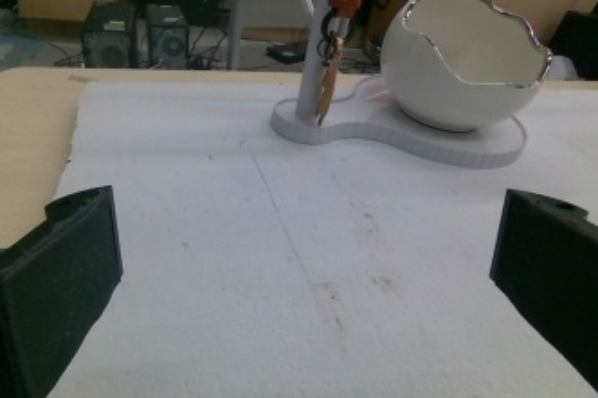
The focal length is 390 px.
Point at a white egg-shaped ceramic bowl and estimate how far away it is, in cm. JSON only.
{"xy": [467, 60], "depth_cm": 38.5}
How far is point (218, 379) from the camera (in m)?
0.163
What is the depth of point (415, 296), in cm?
21.2
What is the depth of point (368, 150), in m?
0.332
